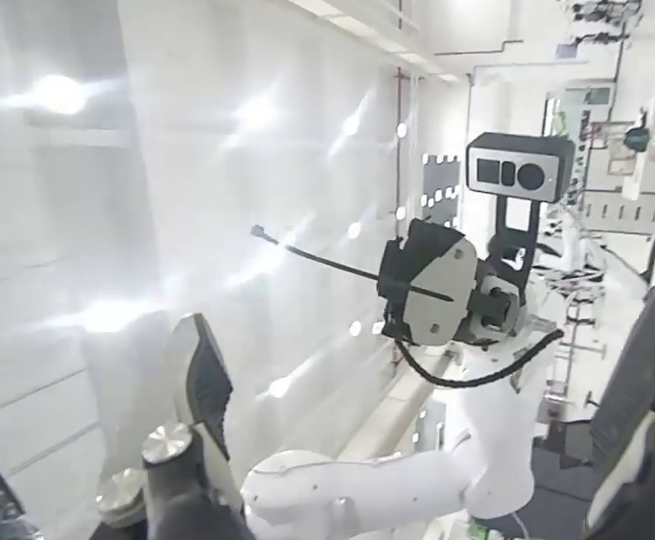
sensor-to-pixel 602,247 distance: 278.6 cm
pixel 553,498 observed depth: 407.1 cm
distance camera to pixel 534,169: 25.5 cm
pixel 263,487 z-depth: 56.7 cm
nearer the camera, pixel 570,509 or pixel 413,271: pixel 413,271
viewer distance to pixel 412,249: 21.0 cm
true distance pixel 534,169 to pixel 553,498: 511.3 cm
